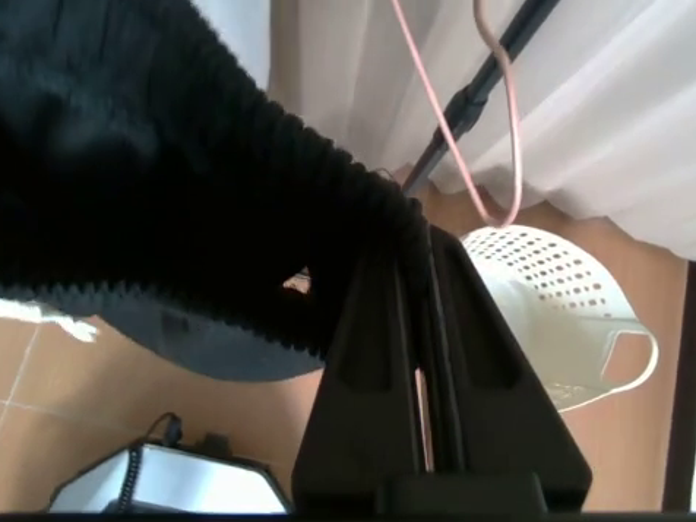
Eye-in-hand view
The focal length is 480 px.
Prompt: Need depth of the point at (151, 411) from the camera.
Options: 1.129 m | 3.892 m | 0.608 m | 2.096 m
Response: 1.129 m

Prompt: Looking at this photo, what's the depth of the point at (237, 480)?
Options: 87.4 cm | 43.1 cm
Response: 87.4 cm

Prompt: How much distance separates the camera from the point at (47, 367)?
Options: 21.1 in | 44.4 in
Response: 44.4 in

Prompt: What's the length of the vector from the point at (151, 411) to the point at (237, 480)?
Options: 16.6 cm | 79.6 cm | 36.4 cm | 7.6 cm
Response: 36.4 cm

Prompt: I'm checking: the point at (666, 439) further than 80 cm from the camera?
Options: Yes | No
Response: Yes

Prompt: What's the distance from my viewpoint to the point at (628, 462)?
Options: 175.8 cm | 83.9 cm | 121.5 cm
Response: 121.5 cm

